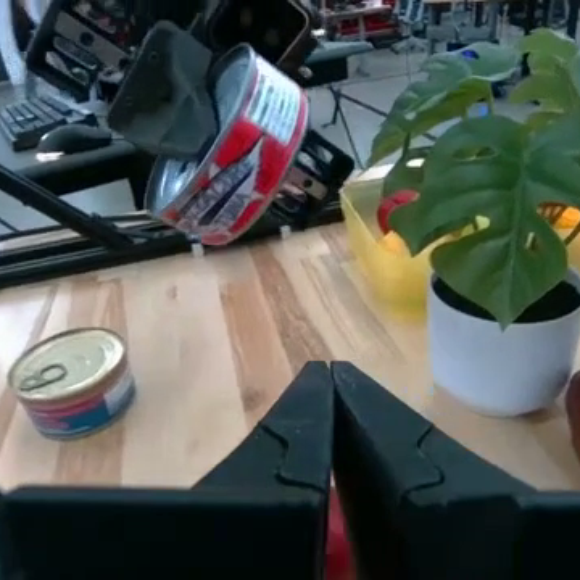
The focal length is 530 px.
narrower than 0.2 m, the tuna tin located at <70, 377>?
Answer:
yes
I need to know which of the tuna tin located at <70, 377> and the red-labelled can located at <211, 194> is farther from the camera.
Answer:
the tuna tin
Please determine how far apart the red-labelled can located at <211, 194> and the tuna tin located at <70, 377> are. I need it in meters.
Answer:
~0.228 m
